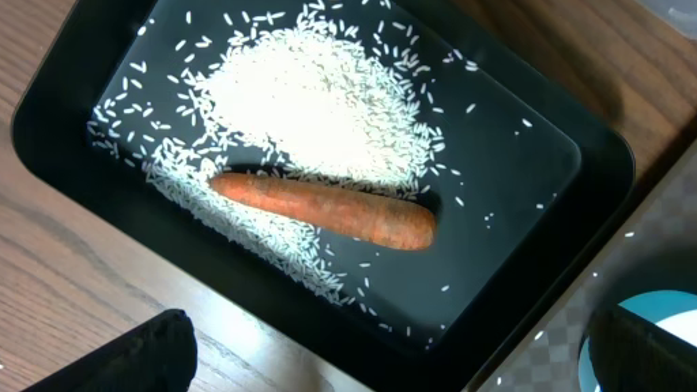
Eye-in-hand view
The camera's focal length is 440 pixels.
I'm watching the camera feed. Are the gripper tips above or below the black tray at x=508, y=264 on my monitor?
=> In the image, the gripper tips are below the black tray at x=508, y=264.
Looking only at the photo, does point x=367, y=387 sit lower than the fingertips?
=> Yes.
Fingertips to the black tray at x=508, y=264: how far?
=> Looks like 18.9 cm.
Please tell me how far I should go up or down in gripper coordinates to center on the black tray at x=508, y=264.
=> In the gripper's frame, the vertical correction needed to align with the black tray at x=508, y=264 is 9.5 cm down.
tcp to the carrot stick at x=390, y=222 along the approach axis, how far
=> Approx. 13.5 cm.
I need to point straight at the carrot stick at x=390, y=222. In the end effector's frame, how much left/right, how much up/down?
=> Move the gripper 0.1 cm right and 5.7 cm down.
